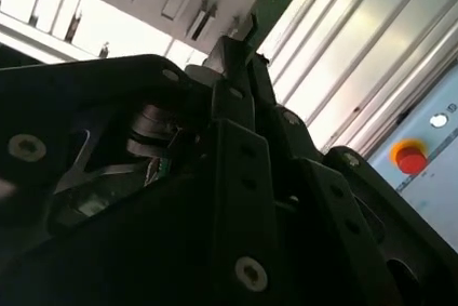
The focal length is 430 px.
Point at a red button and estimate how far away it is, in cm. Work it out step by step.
Position in the image: (412, 162)
Edges: (400, 149), (421, 171)
Span in pixels = √((421 - 400)² + (171 - 149)²) = 30 px
Physical span ≈ 3.1 cm
Distance from the camera = focal length · physical span / span in pixels = 430 · 3.1 / 30 = 44.4 cm
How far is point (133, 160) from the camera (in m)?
0.11
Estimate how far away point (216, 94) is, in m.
0.12
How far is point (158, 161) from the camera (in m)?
0.11
